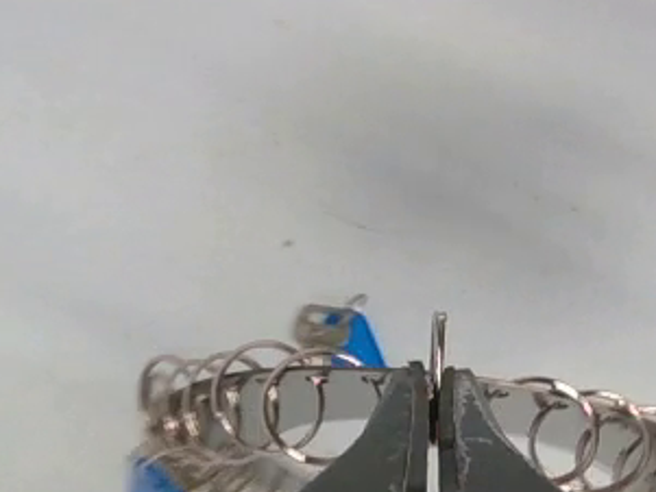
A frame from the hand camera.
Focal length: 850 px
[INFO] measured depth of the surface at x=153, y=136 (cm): 44.7
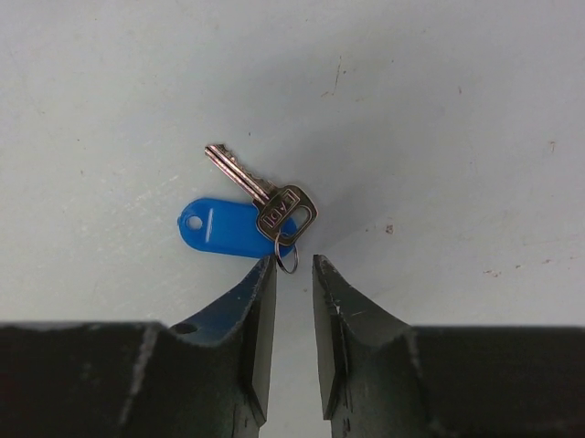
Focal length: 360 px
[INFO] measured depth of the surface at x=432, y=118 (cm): 15.8
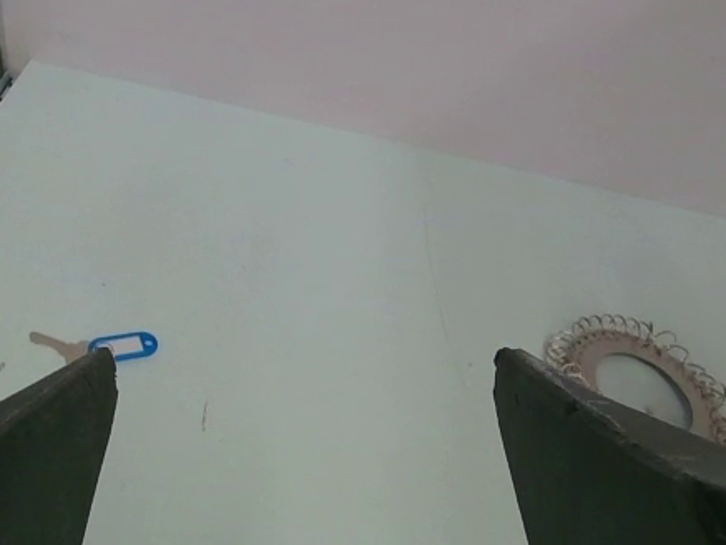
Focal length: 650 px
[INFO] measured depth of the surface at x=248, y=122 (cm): 68.0
